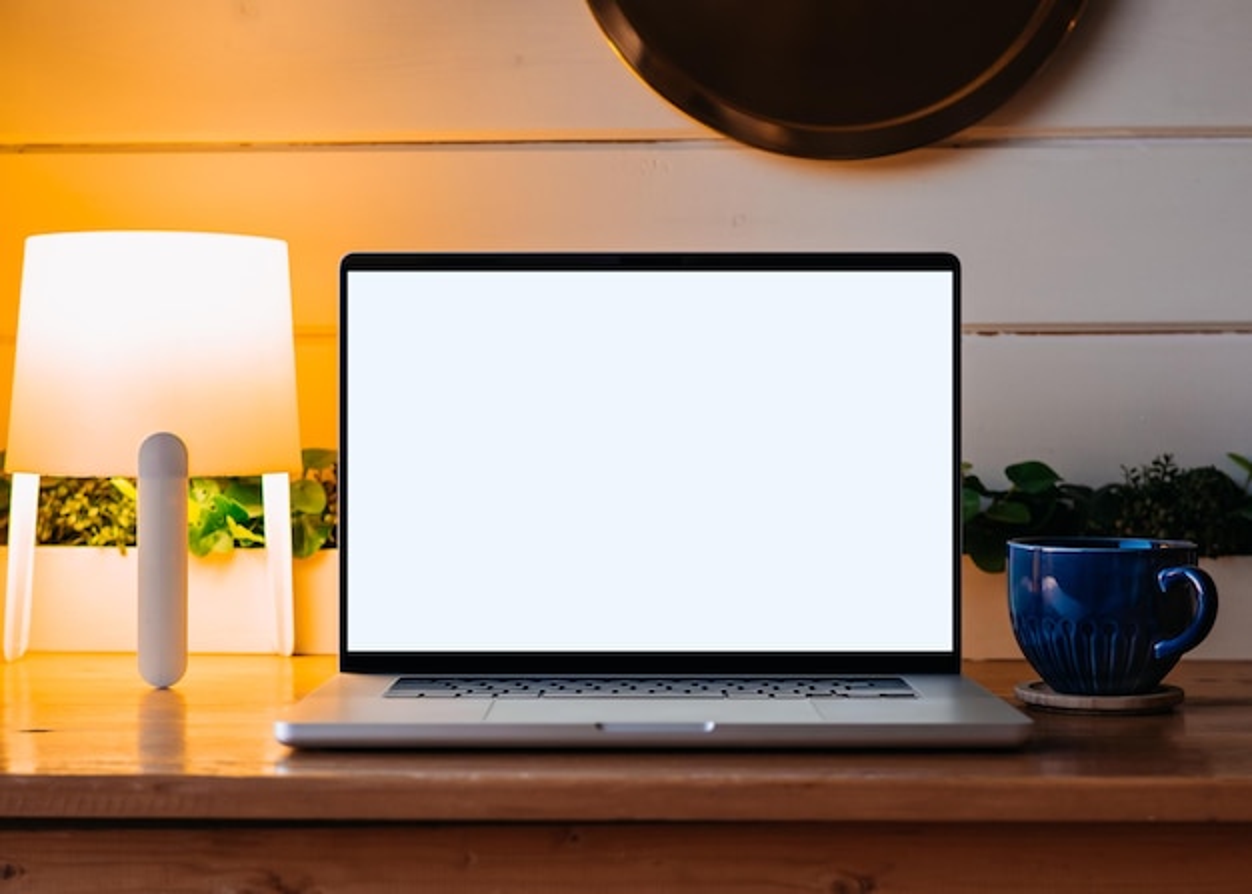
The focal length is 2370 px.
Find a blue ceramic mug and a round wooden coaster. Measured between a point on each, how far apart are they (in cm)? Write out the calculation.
Blue ceramic mug: at (1107, 611), depth ~ 128.9 cm
Round wooden coaster: at (1099, 703), depth ~ 129.2 cm
Difference across the image ~ 5.1 cm
Depth difference = 129.2 - 128.9 = 0.3 cm
Distance = sqrt(difference across the image**2 + depth difference**2) = sqrt(5.1**2 + 0.3**2) = 5.1 cm
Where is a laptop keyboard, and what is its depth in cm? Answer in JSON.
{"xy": [655, 689], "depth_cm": 127.5}
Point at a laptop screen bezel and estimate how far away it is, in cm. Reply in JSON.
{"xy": [651, 661], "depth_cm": 132.0}
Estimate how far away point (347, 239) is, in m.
1.595
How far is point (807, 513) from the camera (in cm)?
132.9
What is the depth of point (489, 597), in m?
1.325
